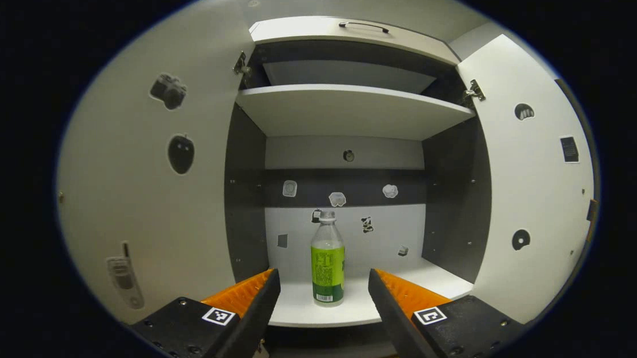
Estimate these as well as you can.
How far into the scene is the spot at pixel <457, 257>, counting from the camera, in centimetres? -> 29.9 centimetres.
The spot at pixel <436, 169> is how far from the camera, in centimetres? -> 43.4 centimetres.
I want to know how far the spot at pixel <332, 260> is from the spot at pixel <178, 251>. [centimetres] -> 22.5 centimetres.
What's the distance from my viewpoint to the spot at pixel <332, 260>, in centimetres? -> 26.6 centimetres.
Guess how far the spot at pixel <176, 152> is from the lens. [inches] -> 5.0 inches.
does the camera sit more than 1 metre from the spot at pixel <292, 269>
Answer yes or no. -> No.
